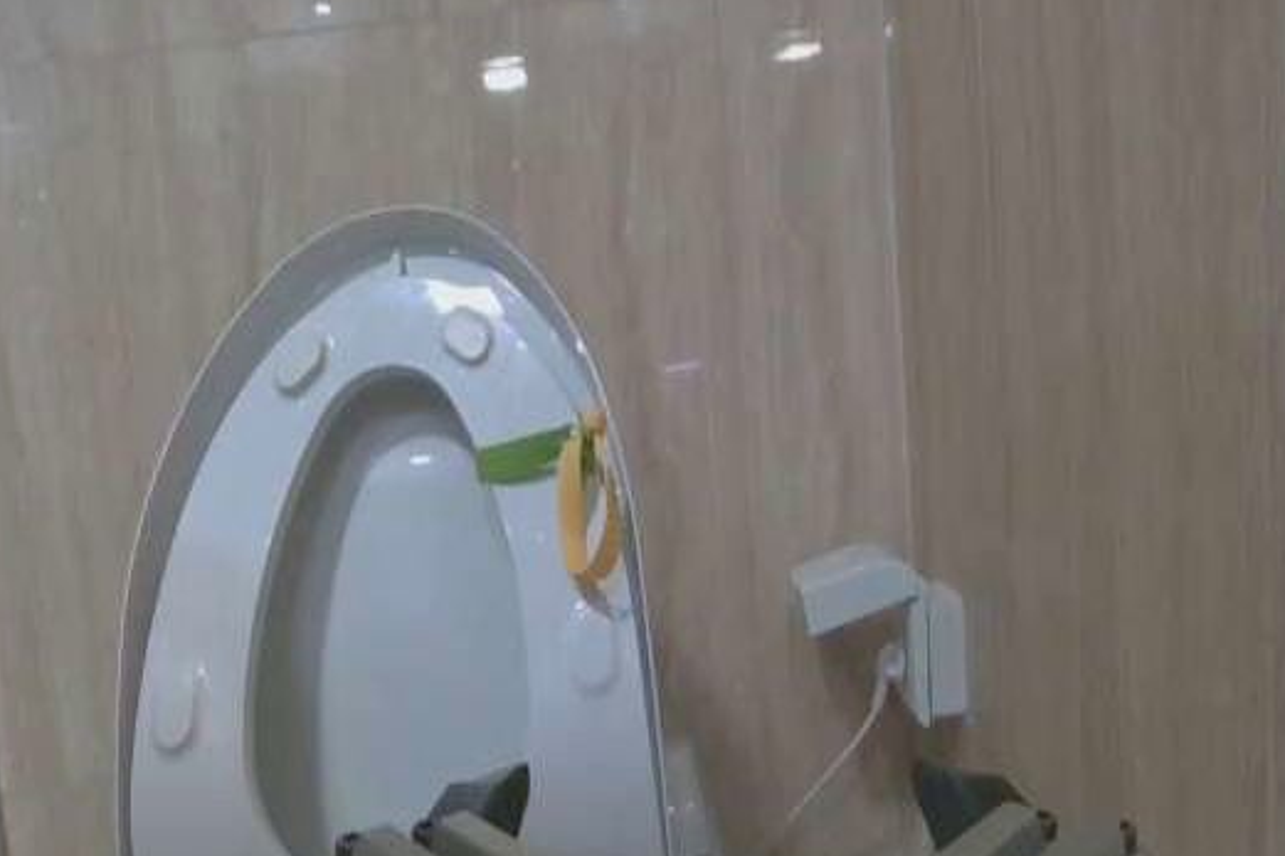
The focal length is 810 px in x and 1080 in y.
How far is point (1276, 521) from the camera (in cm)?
39.4
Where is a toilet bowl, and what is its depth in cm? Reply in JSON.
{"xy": [358, 627], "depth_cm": 62.1}
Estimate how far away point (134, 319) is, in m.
0.891
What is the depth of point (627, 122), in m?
0.884
